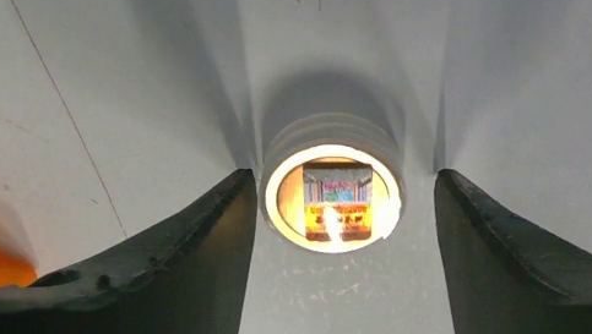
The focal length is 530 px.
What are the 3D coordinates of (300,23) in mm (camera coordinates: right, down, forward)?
(1, -35, 127)

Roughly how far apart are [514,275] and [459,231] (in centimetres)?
3.7

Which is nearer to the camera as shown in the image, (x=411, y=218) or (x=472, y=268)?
(x=472, y=268)

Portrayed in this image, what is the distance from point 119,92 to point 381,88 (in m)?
0.069

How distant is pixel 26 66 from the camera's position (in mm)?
139

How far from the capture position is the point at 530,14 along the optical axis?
0.122m

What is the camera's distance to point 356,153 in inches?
5.26

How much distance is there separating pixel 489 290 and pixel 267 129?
0.075 metres

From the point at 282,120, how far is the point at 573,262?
8.4cm

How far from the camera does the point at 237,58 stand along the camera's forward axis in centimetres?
13.4

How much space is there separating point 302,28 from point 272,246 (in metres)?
0.074

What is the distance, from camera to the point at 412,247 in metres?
0.169

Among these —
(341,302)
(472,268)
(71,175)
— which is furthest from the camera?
(341,302)

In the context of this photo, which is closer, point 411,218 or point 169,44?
point 169,44

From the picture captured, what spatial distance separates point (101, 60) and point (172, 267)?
7.3cm

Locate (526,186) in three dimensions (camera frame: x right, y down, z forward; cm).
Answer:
(6.9, 0.6, 15.2)

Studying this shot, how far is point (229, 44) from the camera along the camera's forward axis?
13.2cm

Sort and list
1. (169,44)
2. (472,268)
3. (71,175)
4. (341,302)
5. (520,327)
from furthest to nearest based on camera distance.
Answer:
(341,302) → (71,175) → (169,44) → (472,268) → (520,327)

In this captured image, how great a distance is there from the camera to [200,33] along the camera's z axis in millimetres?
131

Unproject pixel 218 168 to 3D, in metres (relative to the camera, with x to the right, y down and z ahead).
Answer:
(-0.022, 0.000, 0.155)

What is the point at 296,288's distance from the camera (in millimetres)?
183

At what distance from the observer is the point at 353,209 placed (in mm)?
142

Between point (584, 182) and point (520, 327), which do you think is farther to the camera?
point (584, 182)
